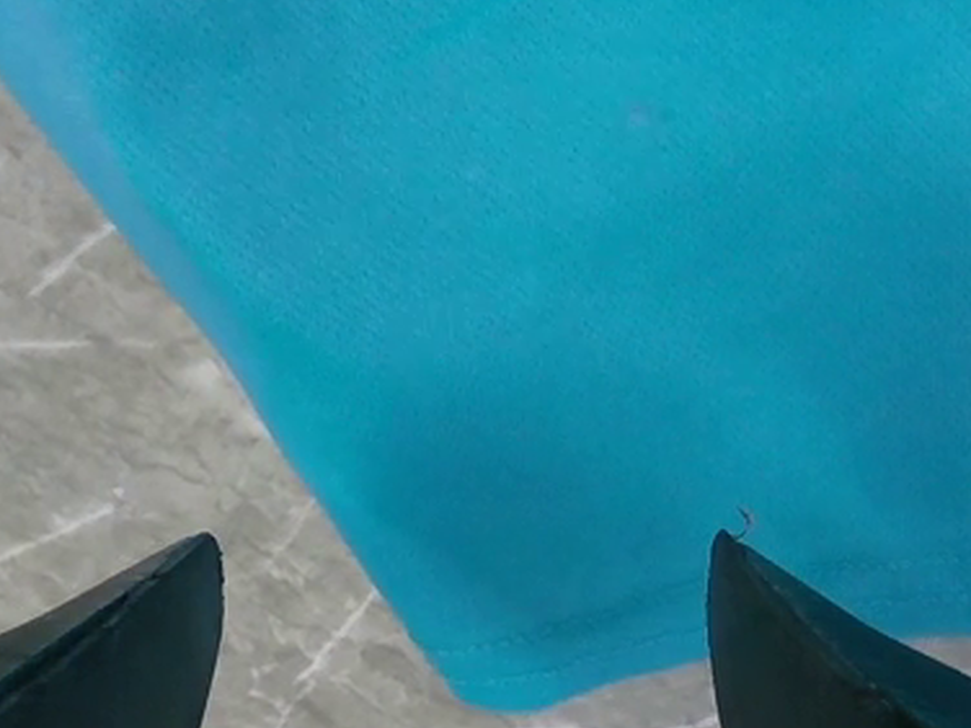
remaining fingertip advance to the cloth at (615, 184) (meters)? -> 0.063
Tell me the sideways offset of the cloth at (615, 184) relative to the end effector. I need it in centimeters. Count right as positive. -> 2.5
